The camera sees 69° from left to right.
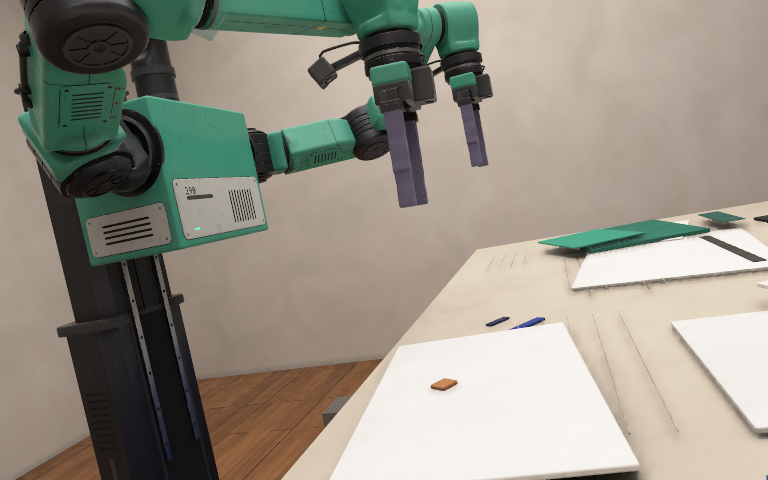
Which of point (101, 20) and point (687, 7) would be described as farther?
point (687, 7)

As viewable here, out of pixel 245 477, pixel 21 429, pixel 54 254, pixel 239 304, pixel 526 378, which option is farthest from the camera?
pixel 239 304

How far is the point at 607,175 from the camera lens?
2970 millimetres

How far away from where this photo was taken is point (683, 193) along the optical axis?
113.35 inches

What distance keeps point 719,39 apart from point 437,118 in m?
1.455

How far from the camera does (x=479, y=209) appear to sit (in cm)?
318.3

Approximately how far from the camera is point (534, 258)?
1.465m

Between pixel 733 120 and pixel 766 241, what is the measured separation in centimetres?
204.4

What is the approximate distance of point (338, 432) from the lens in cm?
58.4

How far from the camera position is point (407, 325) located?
3394 millimetres

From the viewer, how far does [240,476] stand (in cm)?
222.5

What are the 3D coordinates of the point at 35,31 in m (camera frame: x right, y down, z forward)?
(-0.276, -0.165, 0.439)

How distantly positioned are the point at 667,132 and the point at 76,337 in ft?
9.454

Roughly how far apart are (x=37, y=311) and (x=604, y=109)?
10.487ft

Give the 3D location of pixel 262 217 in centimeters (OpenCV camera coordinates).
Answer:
(-21.1, -3.9, 96.2)

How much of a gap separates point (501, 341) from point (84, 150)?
558mm

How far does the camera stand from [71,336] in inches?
33.61

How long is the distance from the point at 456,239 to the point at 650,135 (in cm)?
116.2

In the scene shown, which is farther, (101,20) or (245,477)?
(245,477)

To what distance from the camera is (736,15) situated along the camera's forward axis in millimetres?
2716

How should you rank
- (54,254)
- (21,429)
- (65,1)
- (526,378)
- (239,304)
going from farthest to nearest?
(239,304) → (54,254) → (21,429) → (526,378) → (65,1)

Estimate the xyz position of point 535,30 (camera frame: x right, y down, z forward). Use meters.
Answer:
(0.815, -1.126, 2.980)

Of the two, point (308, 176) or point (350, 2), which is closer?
point (350, 2)
